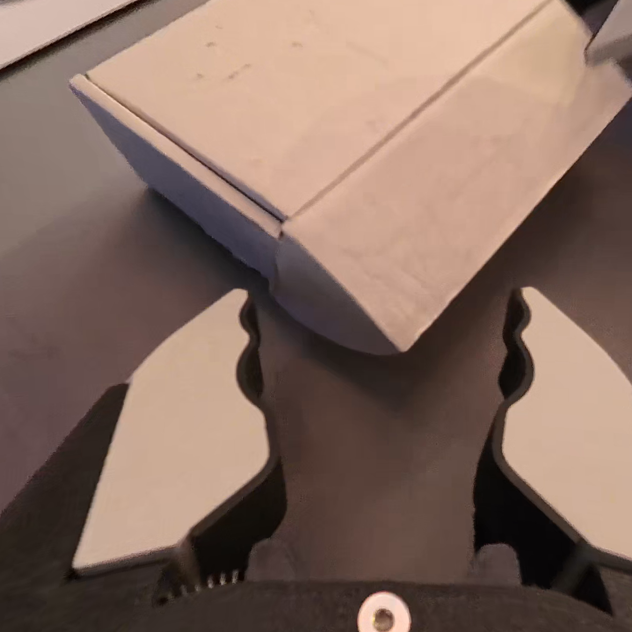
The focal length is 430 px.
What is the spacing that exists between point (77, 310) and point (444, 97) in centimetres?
16.4

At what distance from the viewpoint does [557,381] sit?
0.271 ft

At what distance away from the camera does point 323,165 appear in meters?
0.136

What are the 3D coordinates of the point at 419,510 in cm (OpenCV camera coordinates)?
(3.6, 6.7, 14.4)

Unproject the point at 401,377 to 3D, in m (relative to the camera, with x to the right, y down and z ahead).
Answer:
(0.034, 0.024, 0.163)

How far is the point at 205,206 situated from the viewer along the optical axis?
163mm

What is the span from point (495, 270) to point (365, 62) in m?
0.095

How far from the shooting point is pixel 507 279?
0.174 m

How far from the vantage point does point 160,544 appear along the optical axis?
0.065 meters

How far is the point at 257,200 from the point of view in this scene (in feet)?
0.445

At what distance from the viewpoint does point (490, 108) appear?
0.140 meters

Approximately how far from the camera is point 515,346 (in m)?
0.096

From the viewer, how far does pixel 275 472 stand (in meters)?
0.075

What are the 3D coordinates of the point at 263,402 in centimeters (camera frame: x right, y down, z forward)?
(-1.8, 3.3, 16.7)
